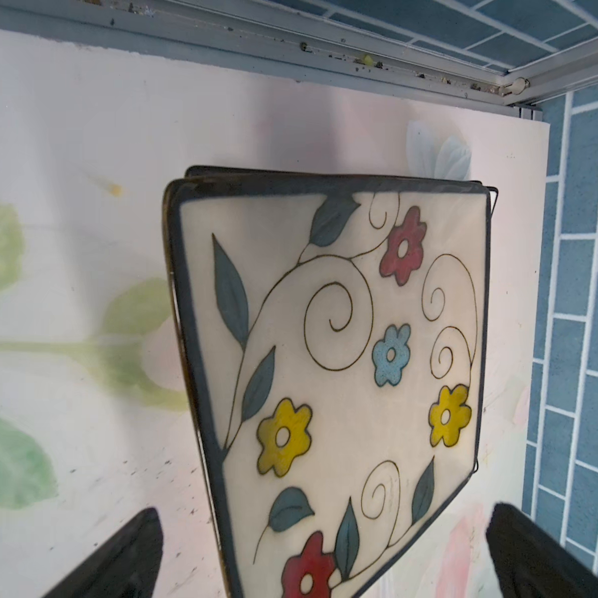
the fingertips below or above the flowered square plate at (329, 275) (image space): Below.
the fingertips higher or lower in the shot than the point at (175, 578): Higher.
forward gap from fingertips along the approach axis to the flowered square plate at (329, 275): 0.09 m.
